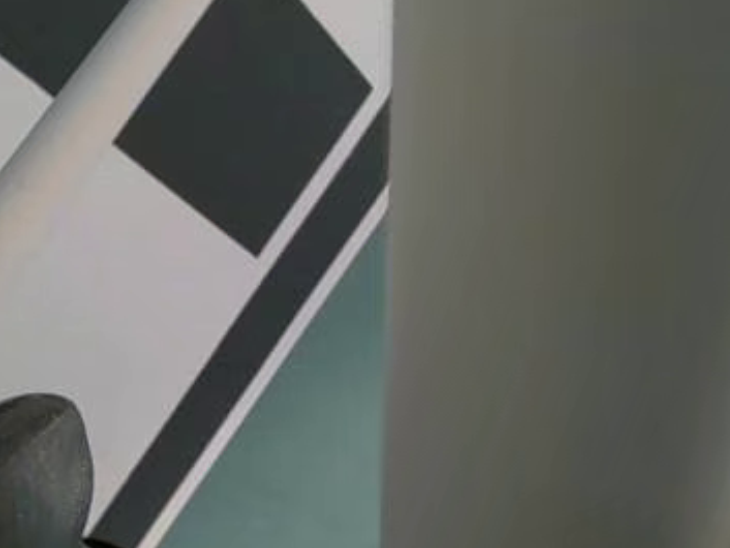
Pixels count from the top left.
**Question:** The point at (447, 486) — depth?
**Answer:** 75 mm

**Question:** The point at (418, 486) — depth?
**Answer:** 77 mm

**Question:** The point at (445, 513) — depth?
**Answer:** 76 mm

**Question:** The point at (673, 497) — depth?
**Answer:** 75 mm

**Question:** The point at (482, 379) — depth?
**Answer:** 72 mm

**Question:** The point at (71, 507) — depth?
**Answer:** 92 mm

